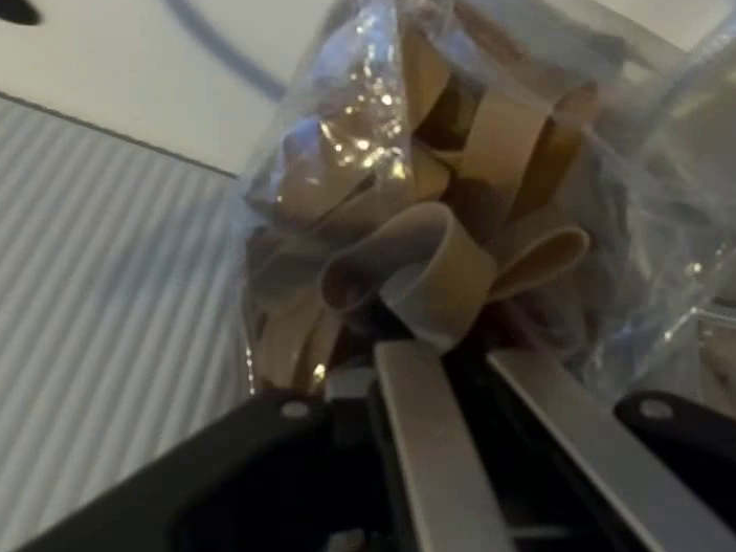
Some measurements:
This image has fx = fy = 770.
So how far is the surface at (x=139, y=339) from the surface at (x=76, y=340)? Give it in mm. 17
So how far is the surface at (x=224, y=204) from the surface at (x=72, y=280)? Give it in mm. 58
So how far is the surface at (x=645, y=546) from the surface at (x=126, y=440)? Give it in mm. 137
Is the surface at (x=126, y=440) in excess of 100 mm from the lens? yes
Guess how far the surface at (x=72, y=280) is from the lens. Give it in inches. 8.4
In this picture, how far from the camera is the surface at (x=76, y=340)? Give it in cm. 20.2
